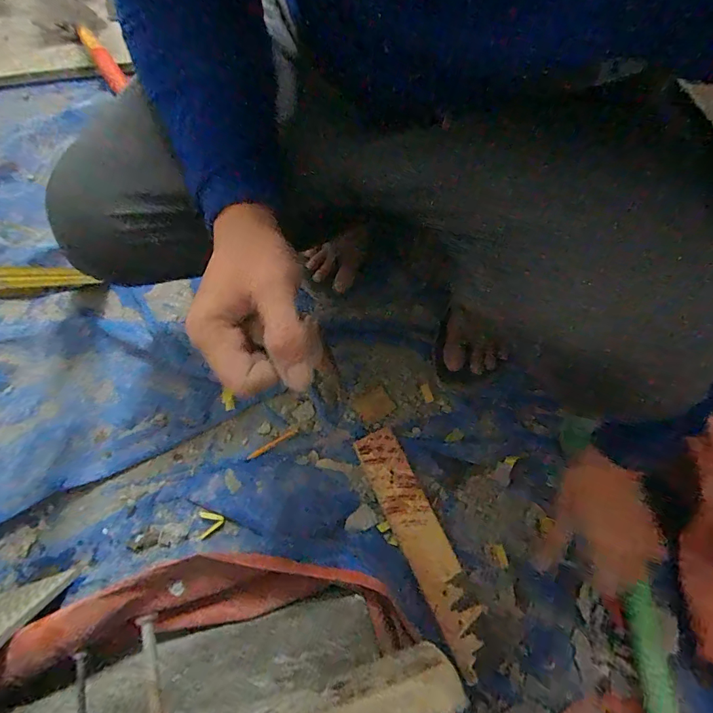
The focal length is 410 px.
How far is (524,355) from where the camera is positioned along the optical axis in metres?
0.580

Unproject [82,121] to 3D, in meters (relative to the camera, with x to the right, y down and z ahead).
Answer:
(-0.506, -0.433, 0.758)

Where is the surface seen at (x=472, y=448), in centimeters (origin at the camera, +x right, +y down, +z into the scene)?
(15.8, 12.6, 56.2)

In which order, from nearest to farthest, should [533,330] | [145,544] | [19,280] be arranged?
[19,280] → [145,544] → [533,330]

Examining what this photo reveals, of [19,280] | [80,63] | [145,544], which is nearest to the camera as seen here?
[19,280]

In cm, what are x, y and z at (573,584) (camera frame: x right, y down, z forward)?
(26.2, 27.6, 49.8)

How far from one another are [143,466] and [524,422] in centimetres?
51.8

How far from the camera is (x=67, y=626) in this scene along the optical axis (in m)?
0.384

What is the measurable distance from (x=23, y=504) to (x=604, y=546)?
0.721 metres

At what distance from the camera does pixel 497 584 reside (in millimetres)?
506

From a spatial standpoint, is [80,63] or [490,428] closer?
[490,428]

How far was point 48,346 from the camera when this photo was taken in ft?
1.975

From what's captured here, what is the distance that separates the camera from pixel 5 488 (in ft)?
1.739

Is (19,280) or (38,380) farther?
(38,380)

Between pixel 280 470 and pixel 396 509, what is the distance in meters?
0.157

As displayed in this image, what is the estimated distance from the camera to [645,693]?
0.445 m

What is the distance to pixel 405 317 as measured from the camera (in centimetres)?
61.6

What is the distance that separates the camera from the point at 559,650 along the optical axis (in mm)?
476

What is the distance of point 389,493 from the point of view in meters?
0.514

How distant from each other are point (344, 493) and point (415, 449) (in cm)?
11.3

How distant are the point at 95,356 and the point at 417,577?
533 millimetres

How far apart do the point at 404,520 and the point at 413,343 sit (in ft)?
0.801
